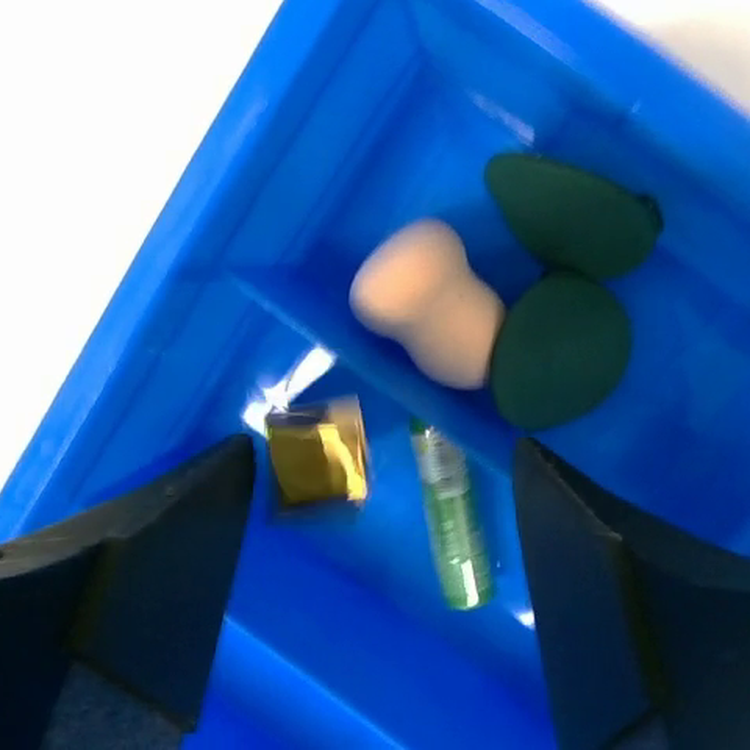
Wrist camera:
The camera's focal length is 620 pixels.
**How far are you from the green tube @ (450, 511)? Measure from the fingertips. In m, please.**
0.060 metres

**How far are you from the blue divided tray @ (742, 428)? Measure from the fingertips. In m, please.**
0.128 metres

